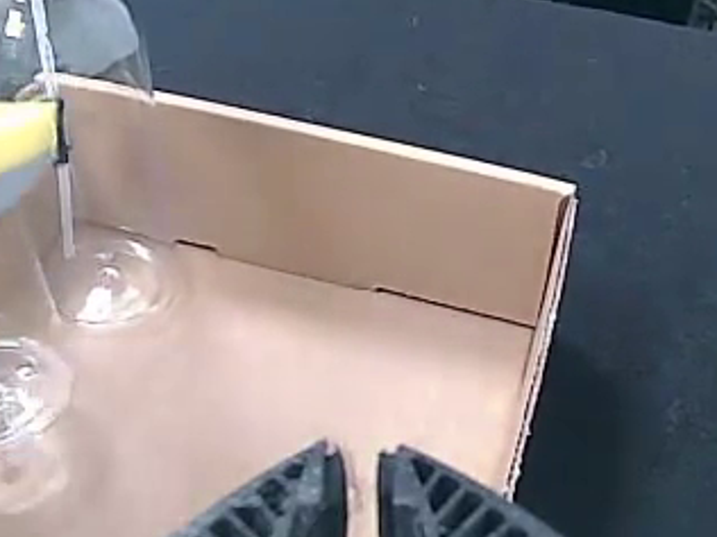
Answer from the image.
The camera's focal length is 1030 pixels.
The distance between the camera and the point at column 277, row 316 comes out to 0.290 m.
The z-distance from the camera to the point at column 552, row 402 is 0.270 m.
The distance of the point at column 277, row 316 from the point at column 552, row 402 is about 0.080 m.
In this photo, of the point at column 17, row 91 and the point at column 141, row 10, the one closer to the camera is the point at column 17, row 91.
Measured from the camera, the farther of the point at column 488, row 180 and the point at column 252, row 23 is the point at column 252, row 23.
The point at column 384, row 84 appears at a camera distance of 0.375 m.
distance from the point at column 252, row 23 to the point at column 141, row 10 is roughly 0.043 m
